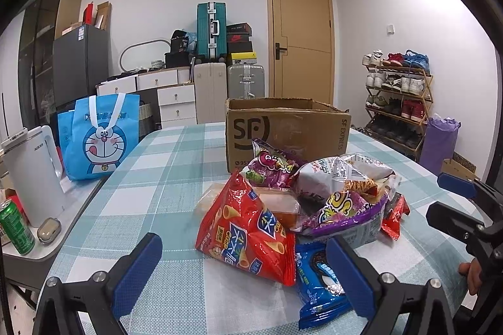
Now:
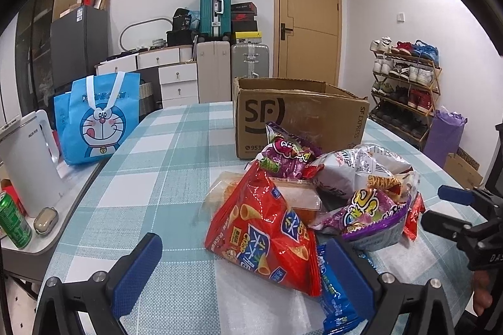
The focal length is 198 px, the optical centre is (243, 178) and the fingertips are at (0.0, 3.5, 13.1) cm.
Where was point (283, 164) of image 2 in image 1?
[268, 175]
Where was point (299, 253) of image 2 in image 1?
[275, 248]
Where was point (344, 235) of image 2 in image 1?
[316, 231]
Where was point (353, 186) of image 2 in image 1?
[330, 191]
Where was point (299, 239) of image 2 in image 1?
[275, 236]
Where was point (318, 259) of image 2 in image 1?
[295, 255]
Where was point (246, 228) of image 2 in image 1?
[228, 226]
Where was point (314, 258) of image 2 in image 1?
[291, 254]
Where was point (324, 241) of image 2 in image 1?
[306, 241]
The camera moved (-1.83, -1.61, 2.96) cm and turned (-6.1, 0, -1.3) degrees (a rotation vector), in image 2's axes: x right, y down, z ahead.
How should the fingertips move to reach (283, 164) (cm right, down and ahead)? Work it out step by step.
Same point in image 1: (268, 175)
Lens distortion: small
Without the rotation = (268, 175) rotated by (6.1, 0, 1.3) degrees = (268, 154)
Disparity in x = 268 - 283 = -15 px
Pixels from centre = 268 - 243 = 25 px
Depth = (focal length × move right - pixels from centre × move ahead) / disparity = (198 × (-1.83) - 25 × 2.96) / (-15) = (-362.34 - 74) / (-15) = -436.34 / (-15) = 29.1 cm
Right of the camera = (x - centre x) × depth / focal length = (283 - 243) × 29.1 / 198 = 5.9 cm
Down from the camera = (y - centre y) × depth / focal length = (164 - 178) × 29.1 / 198 = -2.1 cm
From the fingertips = (right, down, depth) - fingertips = (5.9, -2.1, 29.1) - (0.0, 3.5, 13.1) = (5.9, -5.6, 16.0) cm
Would the fingertips close on that exact spot? no
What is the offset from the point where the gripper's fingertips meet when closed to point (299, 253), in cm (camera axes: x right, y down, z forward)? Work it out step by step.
Same point in image 1: (275, 248)
Lens distortion: too large to triangulate
Depth by eye ≈ 15.1 cm
Right of the camera ≈ 4.6 cm
Down from the camera ≈ 6.3 cm
From the fingertips = (right, down, depth) - fingertips = (4.6, 6.3, 15.1) - (0.0, 3.5, 13.1) = (4.6, 2.8, 2.0) cm
Would the fingertips close on that exact spot? no
